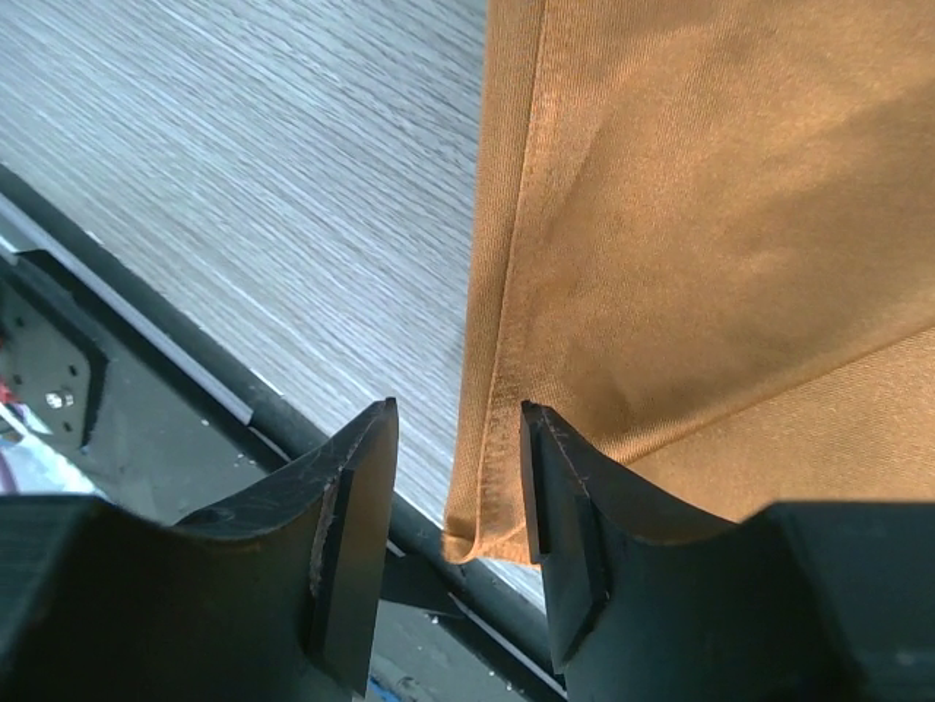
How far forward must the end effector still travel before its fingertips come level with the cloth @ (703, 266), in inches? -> 0.8 in.
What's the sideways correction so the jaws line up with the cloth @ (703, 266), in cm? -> Right 5.8 cm.
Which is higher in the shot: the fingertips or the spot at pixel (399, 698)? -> The fingertips.
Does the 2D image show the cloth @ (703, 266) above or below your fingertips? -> Above.
